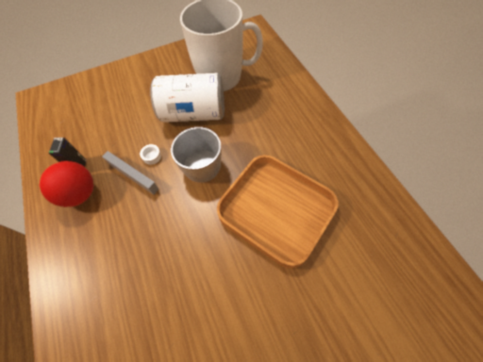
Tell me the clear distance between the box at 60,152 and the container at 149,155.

9.5 centimetres

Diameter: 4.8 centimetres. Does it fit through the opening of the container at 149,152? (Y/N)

N

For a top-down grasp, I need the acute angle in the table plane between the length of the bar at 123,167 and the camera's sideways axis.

35 deg

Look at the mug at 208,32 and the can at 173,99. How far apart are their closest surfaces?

0.7 centimetres

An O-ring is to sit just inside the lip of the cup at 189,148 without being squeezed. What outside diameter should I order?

6.8 centimetres

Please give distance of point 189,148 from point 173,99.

7.9 centimetres

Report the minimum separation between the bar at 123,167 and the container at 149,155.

2.3 centimetres

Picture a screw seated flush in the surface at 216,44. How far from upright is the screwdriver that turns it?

89 deg

